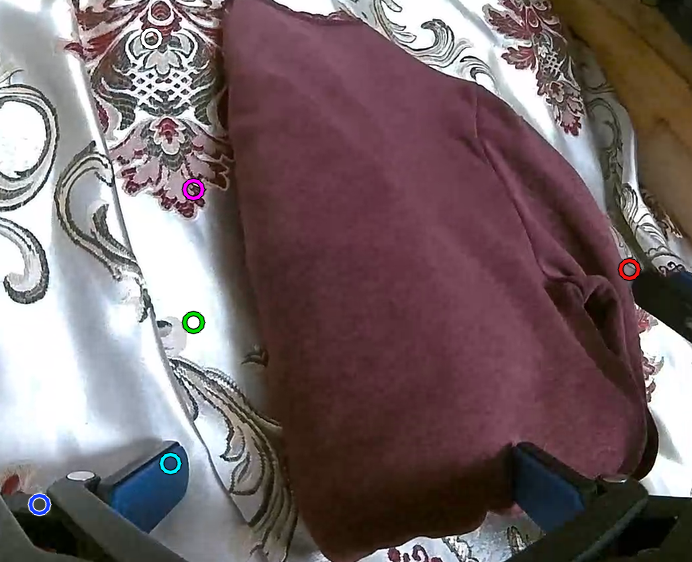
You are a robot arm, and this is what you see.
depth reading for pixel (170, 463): 5 inches
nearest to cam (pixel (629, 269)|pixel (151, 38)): pixel (151, 38)
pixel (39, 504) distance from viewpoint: 3 inches
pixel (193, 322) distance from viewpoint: 7 inches
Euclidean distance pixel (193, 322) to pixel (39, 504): 4 inches
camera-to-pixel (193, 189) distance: 9 inches
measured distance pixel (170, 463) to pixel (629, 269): 15 inches
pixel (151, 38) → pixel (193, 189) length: 4 inches
